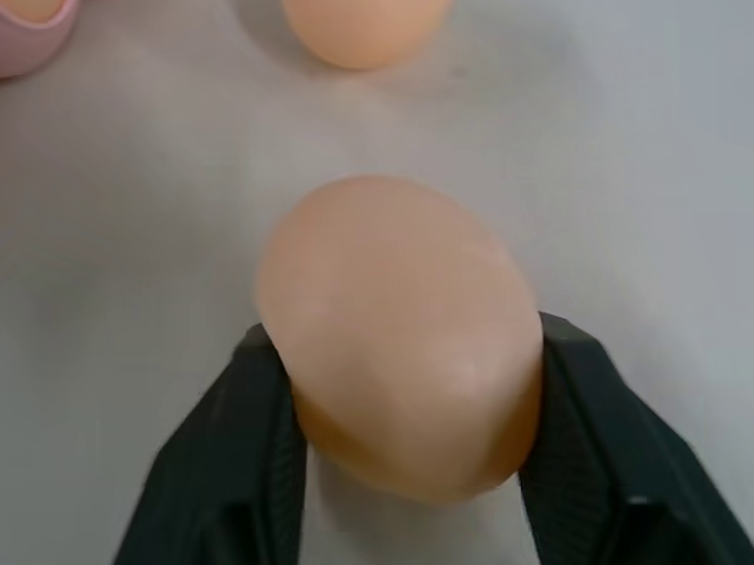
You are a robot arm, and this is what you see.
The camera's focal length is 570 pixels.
Question: Looking at this photo, what's the depth of the egg, in centimetres? Round it. Say it as you would aloud.
Answer: Seven centimetres.

Question: For my lab report, what is the width of the egg, in centimetres? Round it. Say it as you would aloud.
Answer: Four centimetres.

